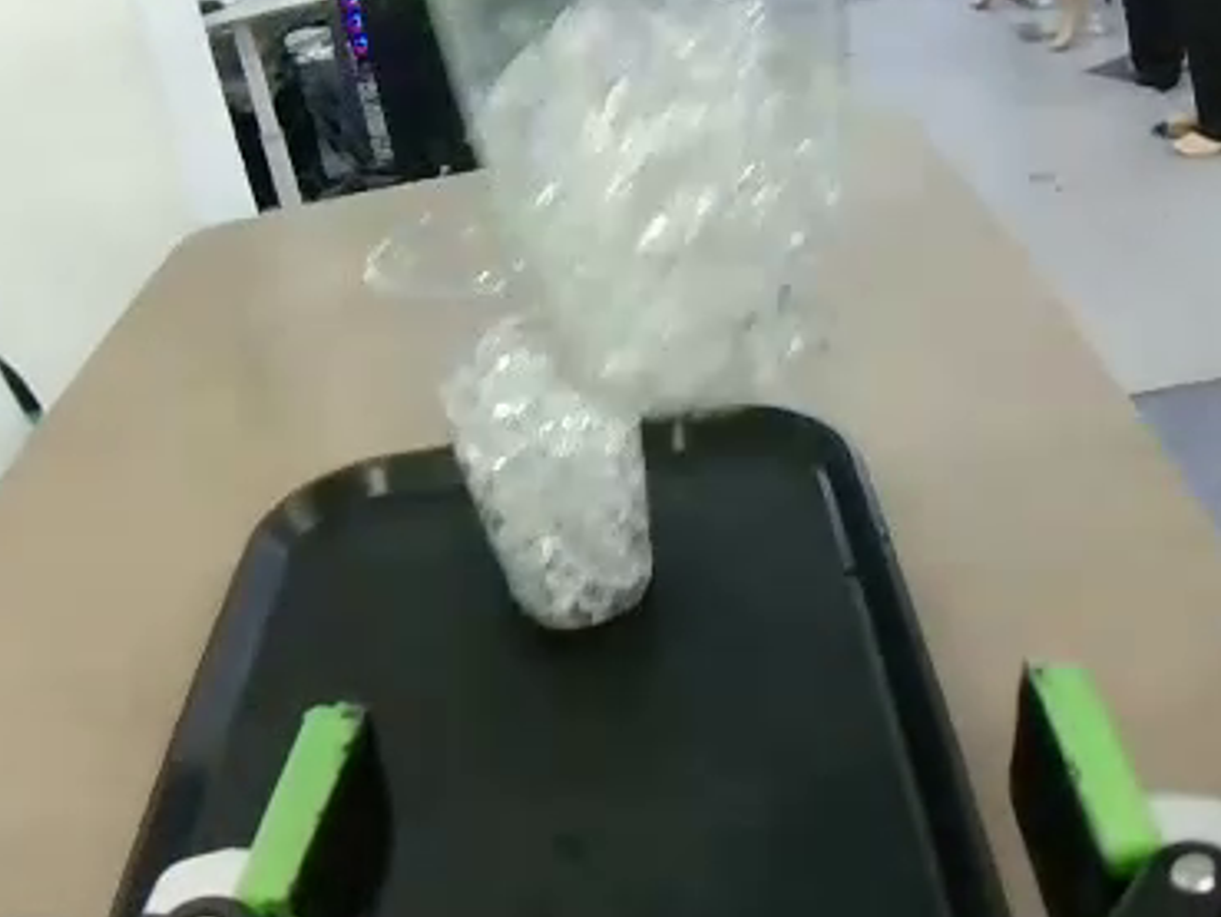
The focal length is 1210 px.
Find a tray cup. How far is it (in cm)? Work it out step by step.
Pixel: (557, 491)
Opposite edges: (476, 500), (638, 435)
Apparent span = sqrt((638 - 476)^2 + (500 - 435)^2) = 175 px
Actual span: about 5.9 cm
Distance = focal length * actual span / apparent span = 1210 * 5.9 / 175 = 40.8 cm
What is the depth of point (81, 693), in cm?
44.1
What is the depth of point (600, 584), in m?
0.418
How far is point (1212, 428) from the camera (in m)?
1.889
